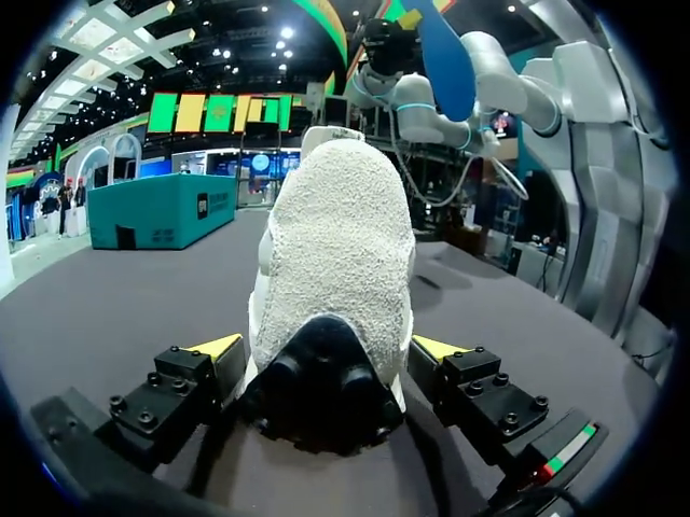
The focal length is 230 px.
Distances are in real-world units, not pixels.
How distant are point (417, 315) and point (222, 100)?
6621 millimetres

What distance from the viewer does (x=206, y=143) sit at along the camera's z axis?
4.588 meters

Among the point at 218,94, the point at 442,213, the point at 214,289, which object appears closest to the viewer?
the point at 214,289

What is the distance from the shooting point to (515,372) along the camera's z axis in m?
0.121

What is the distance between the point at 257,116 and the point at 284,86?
3.928 meters

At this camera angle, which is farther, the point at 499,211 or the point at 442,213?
the point at 442,213

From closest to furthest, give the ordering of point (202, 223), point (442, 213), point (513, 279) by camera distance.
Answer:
point (513, 279) → point (202, 223) → point (442, 213)

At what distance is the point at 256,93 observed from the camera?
15.041 feet

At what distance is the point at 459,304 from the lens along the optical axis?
9.25 inches

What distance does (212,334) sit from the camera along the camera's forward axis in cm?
15.6

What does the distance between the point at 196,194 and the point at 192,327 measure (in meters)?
0.335

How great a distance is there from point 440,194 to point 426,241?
2440 millimetres

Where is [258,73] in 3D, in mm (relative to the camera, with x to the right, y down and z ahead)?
(-2115, -4899, 4303)

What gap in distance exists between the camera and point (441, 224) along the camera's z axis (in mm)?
2798

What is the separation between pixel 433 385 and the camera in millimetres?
77

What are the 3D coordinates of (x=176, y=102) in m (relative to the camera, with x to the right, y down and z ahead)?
(-4.273, -4.112, 3.804)

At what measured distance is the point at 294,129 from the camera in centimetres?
561.6

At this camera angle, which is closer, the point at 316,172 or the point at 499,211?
the point at 316,172

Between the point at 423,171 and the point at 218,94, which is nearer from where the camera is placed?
the point at 423,171

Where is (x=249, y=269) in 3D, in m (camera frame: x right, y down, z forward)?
(-0.119, 0.016, 0.292)

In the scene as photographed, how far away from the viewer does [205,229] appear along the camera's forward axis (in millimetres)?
445

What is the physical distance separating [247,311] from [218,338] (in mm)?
46

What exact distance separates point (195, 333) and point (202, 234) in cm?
34.6
